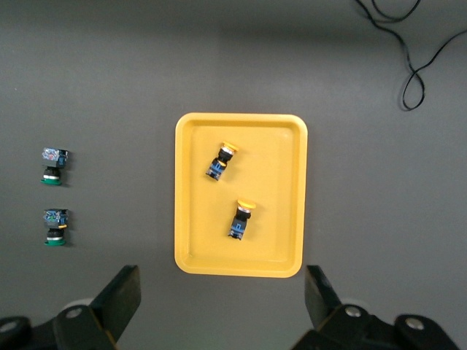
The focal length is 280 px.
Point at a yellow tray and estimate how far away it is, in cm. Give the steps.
Position in the image: (265, 173)
Opposite edges: (236, 274), (242, 113)
Span in the image = sqrt((242 - 236)^2 + (274 - 113)^2) = 161 px
Physical span ≈ 33.2 cm
Depth = focal length * physical span / span in the image = 280 * 33.2 / 161 = 57.7 cm
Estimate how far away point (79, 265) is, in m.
0.640
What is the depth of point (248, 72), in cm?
58.6
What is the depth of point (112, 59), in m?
0.600
